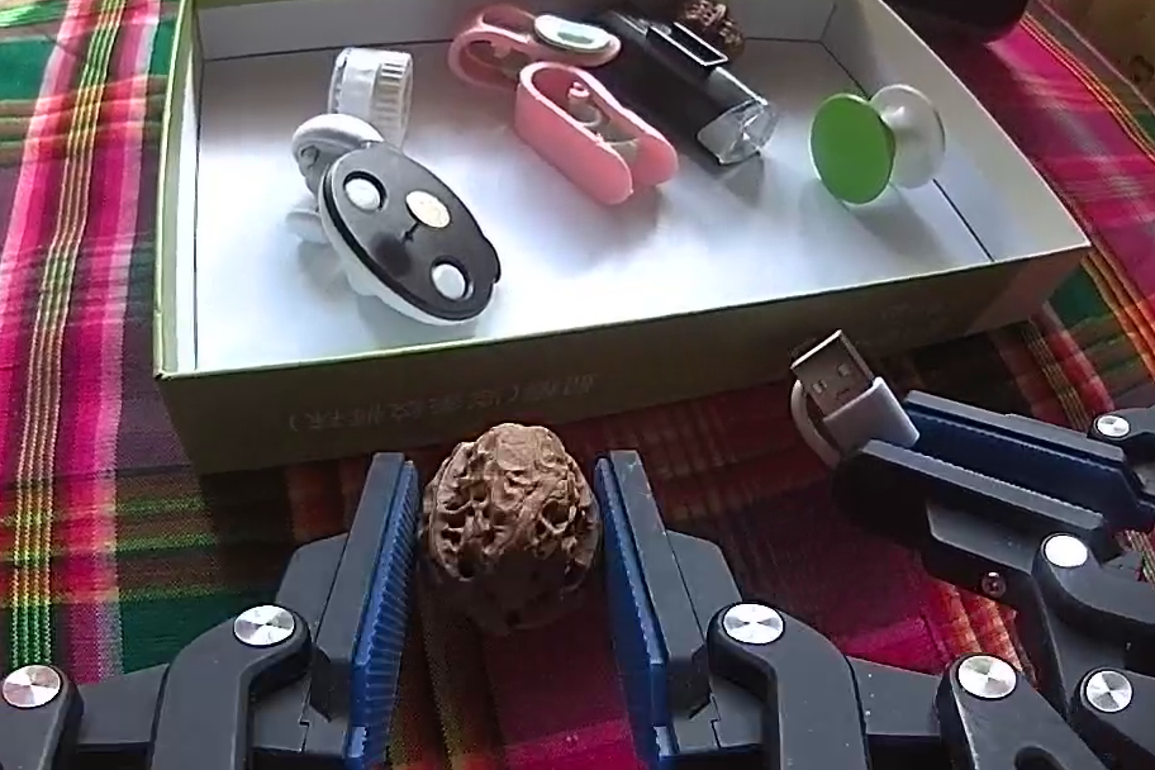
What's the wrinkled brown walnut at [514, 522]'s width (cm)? about 2.6 cm
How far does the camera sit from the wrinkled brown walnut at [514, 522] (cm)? about 10.0 cm
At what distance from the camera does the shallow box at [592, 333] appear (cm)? about 13.8 cm
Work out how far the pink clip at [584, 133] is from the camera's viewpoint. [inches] about 7.9 in
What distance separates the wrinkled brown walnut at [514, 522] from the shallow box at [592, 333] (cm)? about 4.7 cm
